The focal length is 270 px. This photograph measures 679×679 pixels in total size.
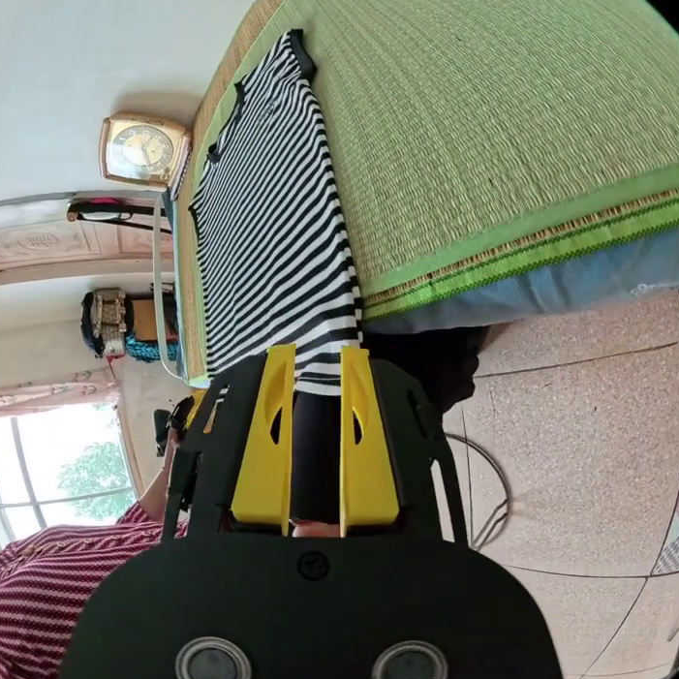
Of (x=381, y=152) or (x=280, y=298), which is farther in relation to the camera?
(x=280, y=298)

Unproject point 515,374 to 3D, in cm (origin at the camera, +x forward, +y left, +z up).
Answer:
(65.5, -48.8, -8.8)

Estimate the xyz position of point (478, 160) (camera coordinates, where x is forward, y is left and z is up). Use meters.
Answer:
(0.163, -0.106, 0.133)

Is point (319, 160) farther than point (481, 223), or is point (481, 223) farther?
point (319, 160)

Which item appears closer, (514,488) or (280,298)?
(280,298)

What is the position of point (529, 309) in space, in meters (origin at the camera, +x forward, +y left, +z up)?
(0.196, -0.159, 0.027)

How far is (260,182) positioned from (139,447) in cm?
330.0

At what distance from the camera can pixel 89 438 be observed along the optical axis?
2170 millimetres

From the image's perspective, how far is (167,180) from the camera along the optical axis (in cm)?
101.8

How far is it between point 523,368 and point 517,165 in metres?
0.654

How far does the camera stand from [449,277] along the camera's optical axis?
0.193 metres

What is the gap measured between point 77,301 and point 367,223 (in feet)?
10.054

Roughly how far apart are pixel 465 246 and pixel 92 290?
9.469 feet

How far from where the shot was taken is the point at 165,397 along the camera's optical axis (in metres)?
2.726

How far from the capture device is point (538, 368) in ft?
1.998

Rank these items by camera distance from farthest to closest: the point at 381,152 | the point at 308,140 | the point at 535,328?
the point at 535,328 → the point at 308,140 → the point at 381,152

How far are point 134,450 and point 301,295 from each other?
131.86 inches

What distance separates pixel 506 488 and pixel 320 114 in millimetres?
986

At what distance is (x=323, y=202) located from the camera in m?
0.283

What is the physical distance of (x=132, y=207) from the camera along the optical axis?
1.100 metres

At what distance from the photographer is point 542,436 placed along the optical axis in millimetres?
591

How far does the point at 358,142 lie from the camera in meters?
0.250

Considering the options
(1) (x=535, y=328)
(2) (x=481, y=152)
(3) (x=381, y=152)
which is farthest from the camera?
(1) (x=535, y=328)
